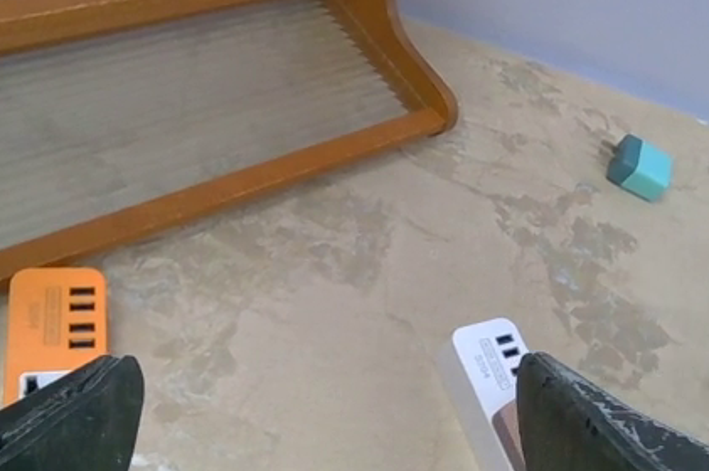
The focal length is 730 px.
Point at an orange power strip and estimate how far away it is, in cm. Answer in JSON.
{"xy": [58, 338], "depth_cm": 37.3}
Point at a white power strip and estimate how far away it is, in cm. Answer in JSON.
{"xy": [480, 359], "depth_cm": 44.3}
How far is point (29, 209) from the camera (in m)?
0.44
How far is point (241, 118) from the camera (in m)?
0.53
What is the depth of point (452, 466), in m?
0.43
